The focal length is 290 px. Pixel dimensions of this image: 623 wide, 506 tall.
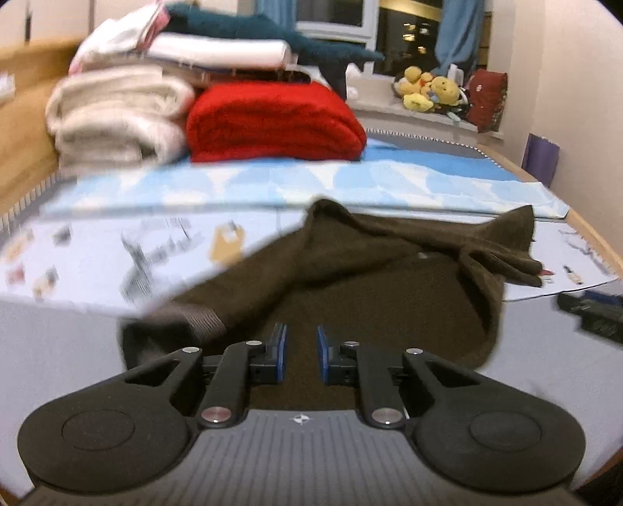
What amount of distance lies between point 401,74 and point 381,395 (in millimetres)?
2339

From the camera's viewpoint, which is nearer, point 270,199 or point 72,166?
point 270,199

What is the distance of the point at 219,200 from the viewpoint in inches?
26.46

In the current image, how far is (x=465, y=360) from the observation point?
0.338 metres

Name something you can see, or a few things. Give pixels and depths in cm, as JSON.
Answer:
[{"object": "printed cloth", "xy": [116, 249], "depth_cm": 51.1}, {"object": "red blanket", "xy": [272, 124], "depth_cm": 79.7}, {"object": "light blue cloth", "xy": [350, 179], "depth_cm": 80.1}, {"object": "grey ribbed waistband", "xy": [203, 317], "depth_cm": 29.6}]

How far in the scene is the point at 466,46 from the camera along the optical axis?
1.355 m

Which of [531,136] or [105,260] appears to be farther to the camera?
[531,136]

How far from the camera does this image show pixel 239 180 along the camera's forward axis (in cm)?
76.8

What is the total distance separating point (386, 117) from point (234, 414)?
1.476 meters

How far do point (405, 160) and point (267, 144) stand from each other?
0.507 m

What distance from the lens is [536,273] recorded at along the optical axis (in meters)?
0.478

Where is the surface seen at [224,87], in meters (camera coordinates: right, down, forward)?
(-0.254, -0.554, 0.789)

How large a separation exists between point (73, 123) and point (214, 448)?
1.147 meters

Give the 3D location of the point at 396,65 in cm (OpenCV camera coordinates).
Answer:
(71.3, -150.1, 179.1)

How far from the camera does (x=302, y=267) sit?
0.429m

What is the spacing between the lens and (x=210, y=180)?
30.09 inches

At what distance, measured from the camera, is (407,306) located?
418 mm

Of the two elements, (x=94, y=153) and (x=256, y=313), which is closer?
(x=256, y=313)
